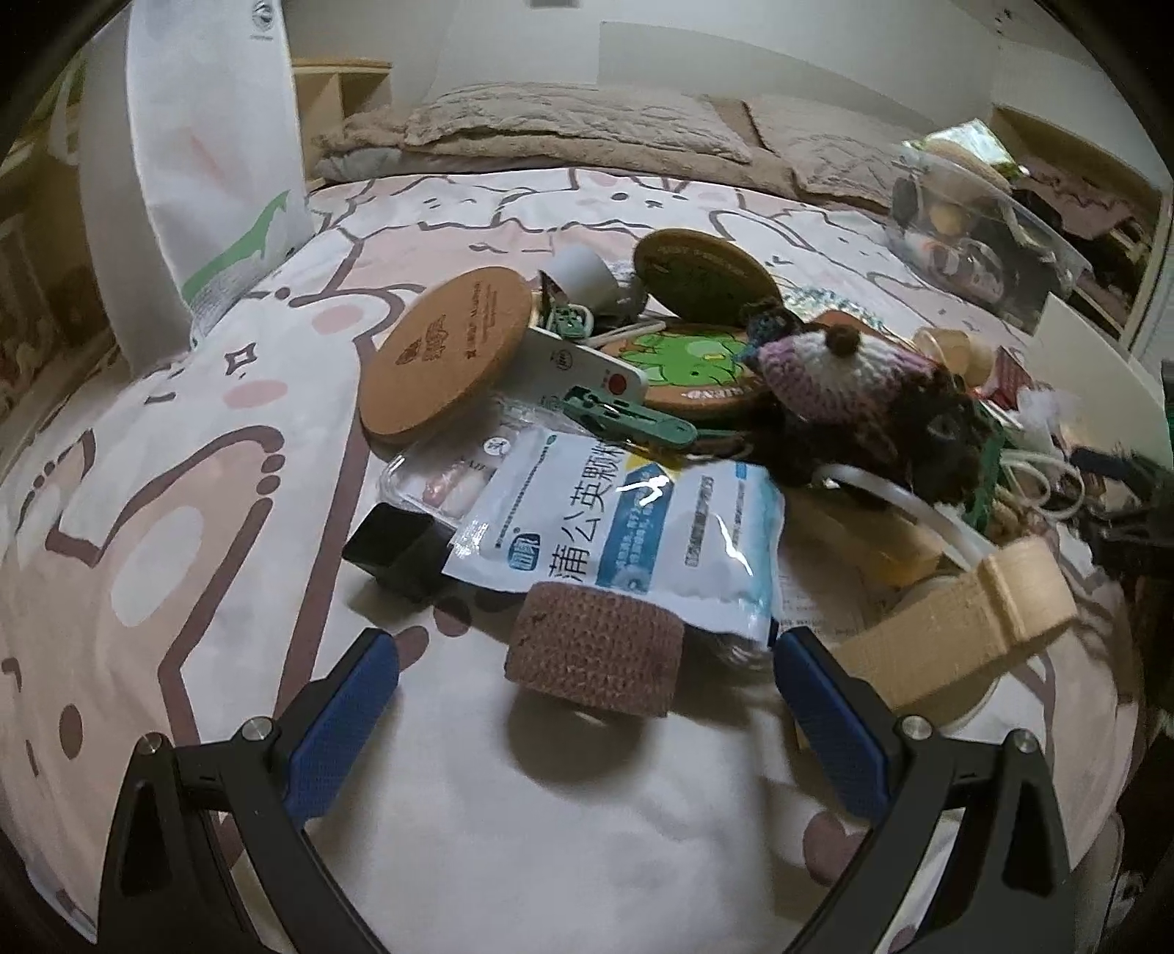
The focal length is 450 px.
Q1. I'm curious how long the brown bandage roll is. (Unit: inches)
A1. 1.5 inches

